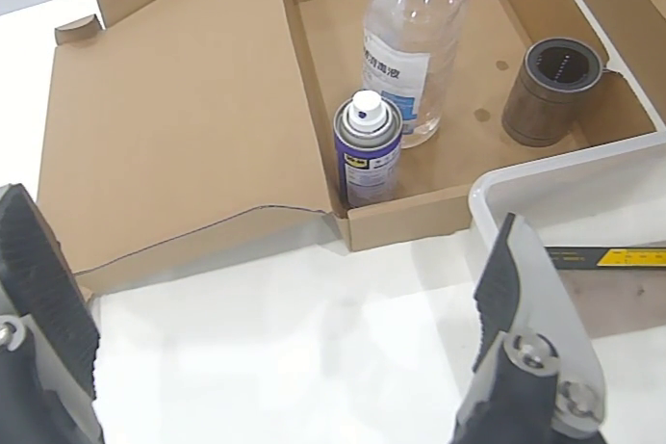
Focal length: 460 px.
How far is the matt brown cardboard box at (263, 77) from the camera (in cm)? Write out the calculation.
Physical span: about 49.4 cm
Opposite edges: (47, 113), (588, 24)
Span in pixels = sqrt((588 - 47)^2 + (113 - 24)^2) = 548 px
Depth = focal length * physical span / span in pixels = 460 * 49.4 / 548 = 41.5 cm
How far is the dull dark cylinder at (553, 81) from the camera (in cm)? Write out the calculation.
Physical span: about 8.3 cm
Opposite edges: (516, 141), (579, 41)
Span in pixels = sqrt((579 - 516)^2 + (141 - 41)^2) = 118 px
Depth = focal length * physical span / span in pixels = 460 * 8.3 / 118 = 32.4 cm
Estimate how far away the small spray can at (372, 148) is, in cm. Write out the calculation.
Physical span: about 4.1 cm
Opposite edges: (336, 148), (399, 148)
Span in pixels = 399 - 336 = 63 px
Depth = focal length * physical span / span in pixels = 460 * 4.1 / 63 = 29.9 cm
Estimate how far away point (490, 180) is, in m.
0.265
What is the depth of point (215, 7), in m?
0.440
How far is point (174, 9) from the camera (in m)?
0.467
